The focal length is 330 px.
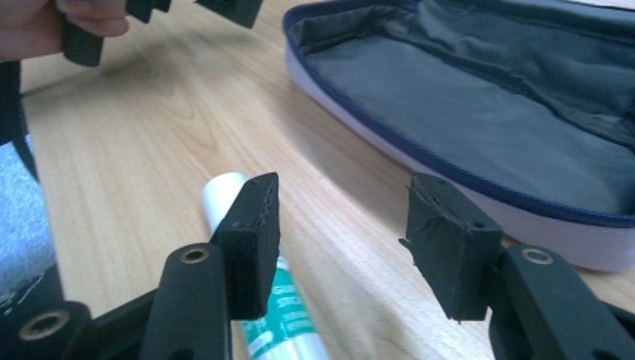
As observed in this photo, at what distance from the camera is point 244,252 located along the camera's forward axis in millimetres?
70

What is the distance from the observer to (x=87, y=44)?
9.38 inches

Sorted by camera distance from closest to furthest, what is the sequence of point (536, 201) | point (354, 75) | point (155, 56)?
1. point (536, 201)
2. point (354, 75)
3. point (155, 56)

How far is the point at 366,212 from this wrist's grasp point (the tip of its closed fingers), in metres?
0.053

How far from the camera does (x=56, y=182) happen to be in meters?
0.199

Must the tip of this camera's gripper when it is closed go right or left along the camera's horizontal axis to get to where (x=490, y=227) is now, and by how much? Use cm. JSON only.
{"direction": "right", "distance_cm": 2.9}

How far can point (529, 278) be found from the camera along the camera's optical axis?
2.41 inches

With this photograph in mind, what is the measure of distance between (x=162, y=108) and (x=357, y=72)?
5.66 inches

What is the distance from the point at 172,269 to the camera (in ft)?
0.209

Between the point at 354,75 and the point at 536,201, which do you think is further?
the point at 354,75

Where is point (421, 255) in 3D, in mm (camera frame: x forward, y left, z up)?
(91, -30, -21)

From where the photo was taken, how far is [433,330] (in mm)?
125

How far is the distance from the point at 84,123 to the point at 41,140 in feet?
0.097

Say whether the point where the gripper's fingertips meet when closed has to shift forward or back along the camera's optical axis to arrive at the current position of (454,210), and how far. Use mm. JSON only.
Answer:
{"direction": "back", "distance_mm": 34}

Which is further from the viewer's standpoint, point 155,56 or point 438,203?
point 155,56

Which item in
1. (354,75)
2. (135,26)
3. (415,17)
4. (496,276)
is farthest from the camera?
(135,26)

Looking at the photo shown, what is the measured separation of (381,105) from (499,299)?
14.5cm

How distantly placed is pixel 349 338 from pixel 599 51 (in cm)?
19.9

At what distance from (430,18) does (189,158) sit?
0.659 feet

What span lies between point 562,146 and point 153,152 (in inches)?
9.28

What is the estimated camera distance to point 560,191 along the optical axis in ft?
0.479

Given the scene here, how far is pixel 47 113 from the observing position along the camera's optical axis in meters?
0.251

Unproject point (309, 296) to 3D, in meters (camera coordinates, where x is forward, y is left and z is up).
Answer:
(0.138, 0.003, -0.049)

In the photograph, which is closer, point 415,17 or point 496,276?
point 496,276

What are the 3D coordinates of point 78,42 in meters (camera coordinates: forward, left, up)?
(0.236, 0.174, 0.101)

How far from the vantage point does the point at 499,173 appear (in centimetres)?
15.6

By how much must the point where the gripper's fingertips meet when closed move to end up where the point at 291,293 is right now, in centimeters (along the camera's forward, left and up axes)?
(0.9, 1.8, -3.4)
